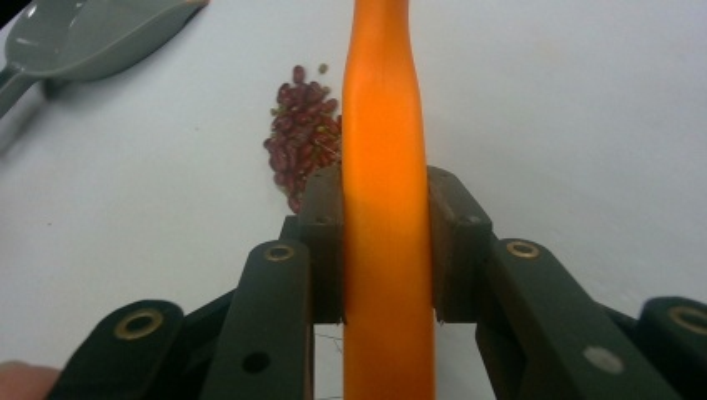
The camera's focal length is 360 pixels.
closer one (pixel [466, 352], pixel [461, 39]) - pixel [466, 352]
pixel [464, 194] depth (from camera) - 8.8 cm
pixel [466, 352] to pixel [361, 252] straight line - 10.5 cm
